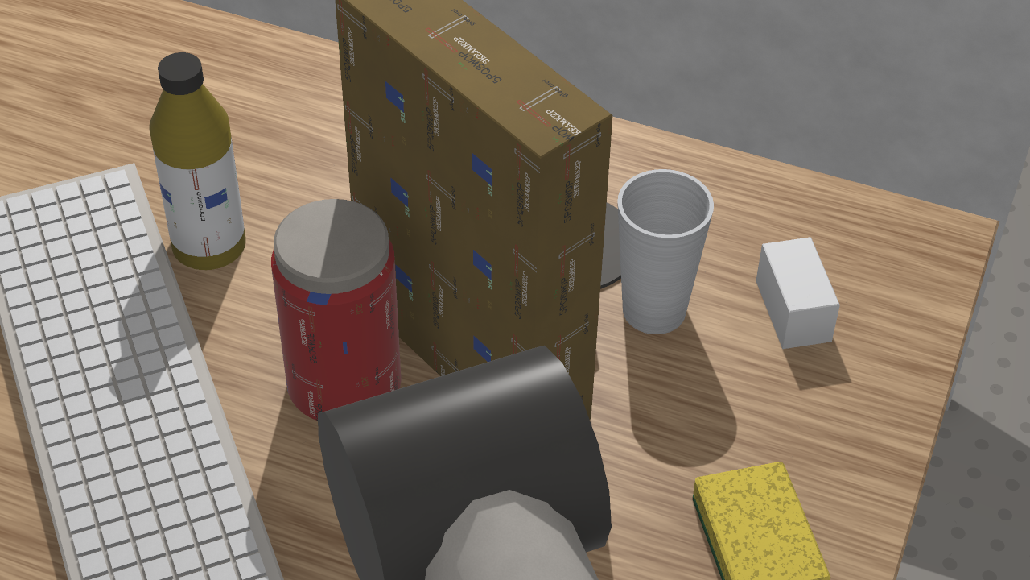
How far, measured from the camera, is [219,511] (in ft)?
3.933

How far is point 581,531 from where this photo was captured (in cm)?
79.1

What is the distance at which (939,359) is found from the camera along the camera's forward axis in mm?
1316

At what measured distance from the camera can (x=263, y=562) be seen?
1.176 m

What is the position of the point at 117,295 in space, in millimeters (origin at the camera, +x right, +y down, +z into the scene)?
(-291, 4, 1325)

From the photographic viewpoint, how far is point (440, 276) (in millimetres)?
1216

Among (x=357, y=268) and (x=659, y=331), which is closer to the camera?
(x=357, y=268)

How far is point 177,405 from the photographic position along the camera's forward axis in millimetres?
1257

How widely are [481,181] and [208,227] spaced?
309 millimetres

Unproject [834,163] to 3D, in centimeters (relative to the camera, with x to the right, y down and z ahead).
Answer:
(33.9, -13.4, 191.7)

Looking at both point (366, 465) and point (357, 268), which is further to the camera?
point (357, 268)

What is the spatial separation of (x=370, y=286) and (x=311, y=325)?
4.9cm

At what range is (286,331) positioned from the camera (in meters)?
1.212

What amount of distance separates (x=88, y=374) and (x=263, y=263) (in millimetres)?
166

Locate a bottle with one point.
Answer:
(195, 167)

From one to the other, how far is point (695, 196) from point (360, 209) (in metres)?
0.246

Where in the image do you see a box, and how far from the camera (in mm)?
(797, 292), 1301 mm

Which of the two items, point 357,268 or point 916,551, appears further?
point 916,551

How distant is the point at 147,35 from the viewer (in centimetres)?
154.4
